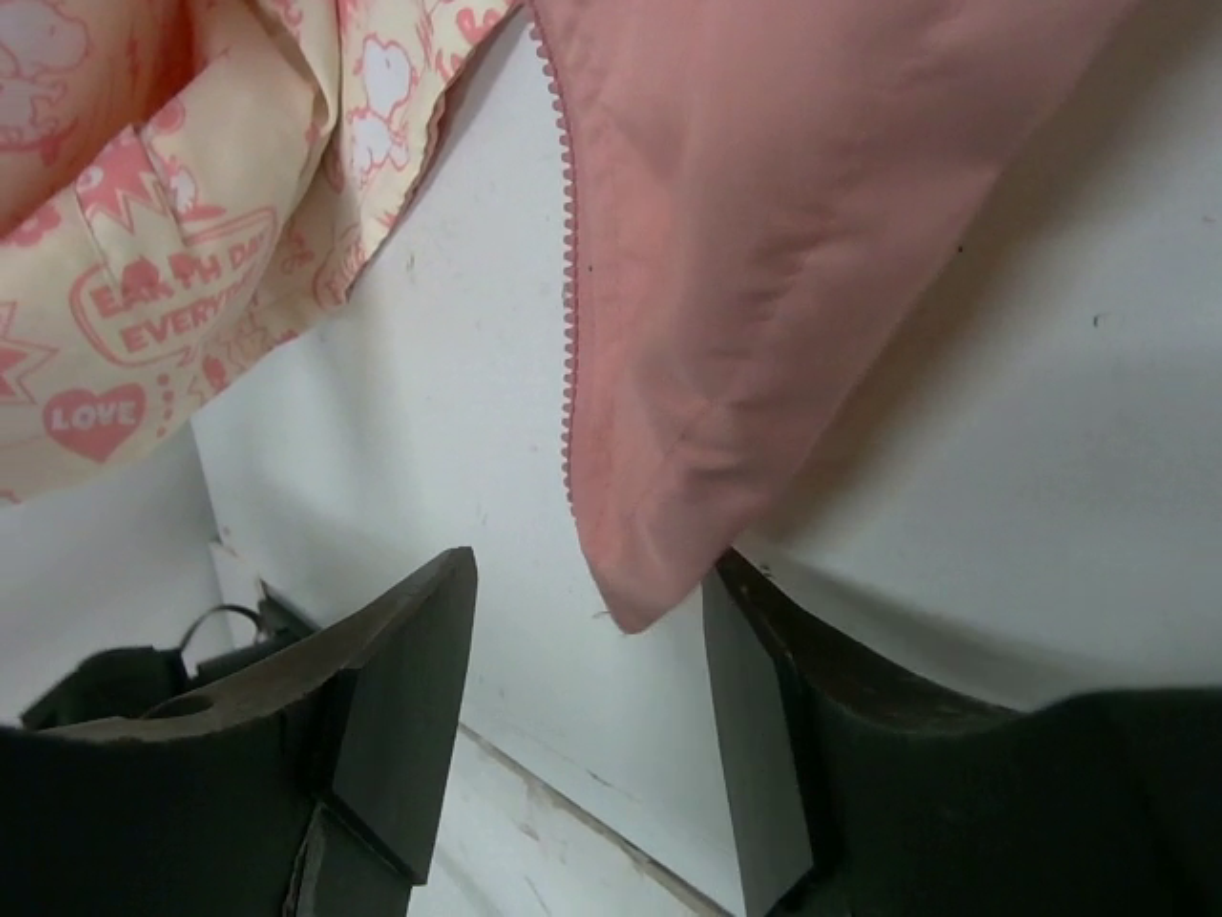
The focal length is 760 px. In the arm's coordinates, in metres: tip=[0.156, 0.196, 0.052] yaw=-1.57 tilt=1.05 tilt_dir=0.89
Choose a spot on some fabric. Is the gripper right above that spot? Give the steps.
Fabric: at (787, 161)
Going straight down, the gripper lands at: (599, 558)
Offset right in the picture ≈ 0.043 m
Offset up in the picture ≈ 0.071 m
Picture right, in the arm's axes = (cos(yaw), sin(yaw)) = (cos(-1.57), sin(-1.57)) = (0.001, -1.000)
Picture up, in the arm's axes = (-sin(yaw), cos(yaw)) = (1.000, 0.001)
Move = offset right × picture right + offset up × picture up = 0.043 × (0.001, -1.000) + 0.071 × (1.000, 0.001) = (0.071, -0.043) m
New position = tip + move = (0.156, 0.196) + (0.071, -0.043) = (0.227, 0.153) m
Length of the move = √(0.071² + (-0.043)²) = 0.083 m
Lined up (within 0.02 m)? 0.083 ≥ 0.02, so no
